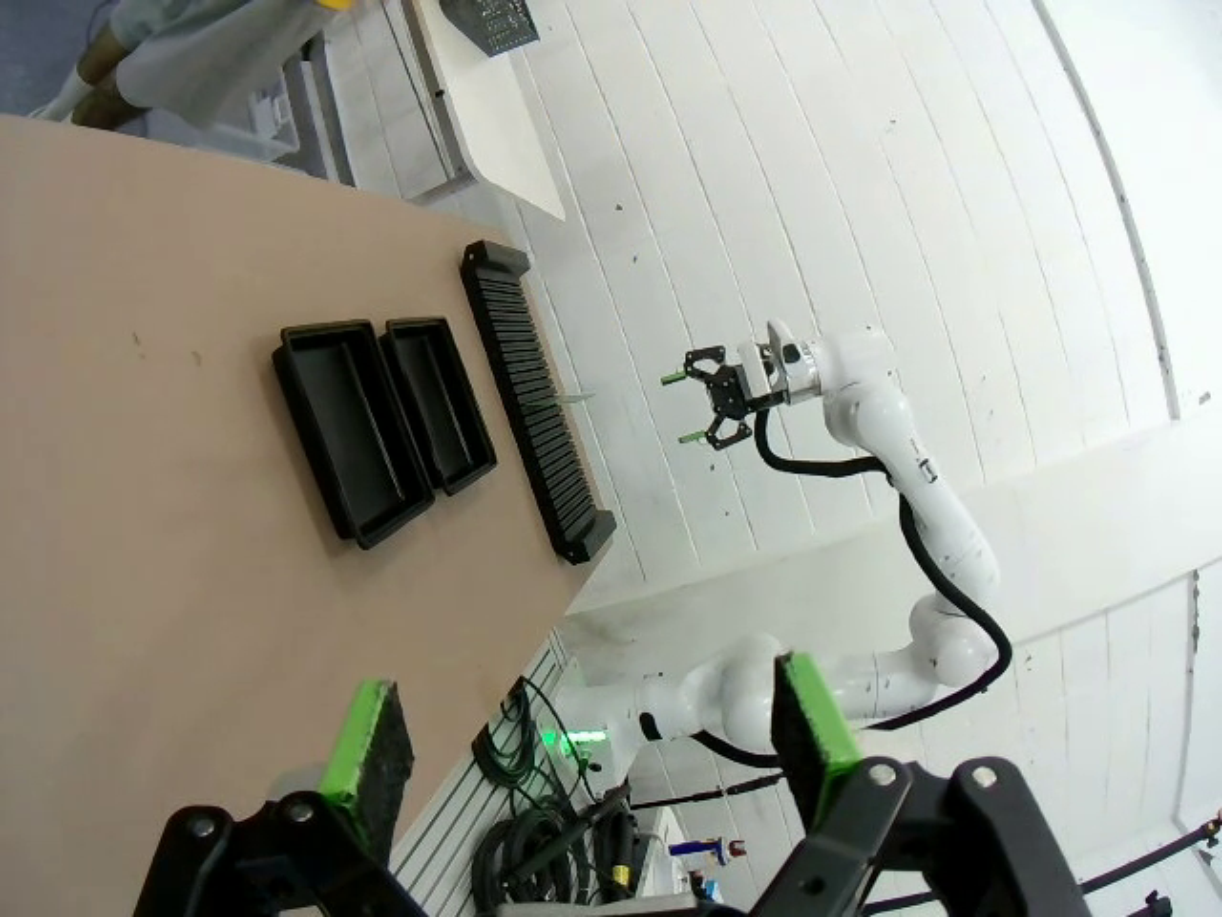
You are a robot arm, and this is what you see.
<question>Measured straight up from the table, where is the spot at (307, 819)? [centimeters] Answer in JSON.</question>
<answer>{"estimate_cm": 28.6}</answer>
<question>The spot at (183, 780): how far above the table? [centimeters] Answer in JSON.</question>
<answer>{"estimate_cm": 0.0}</answer>
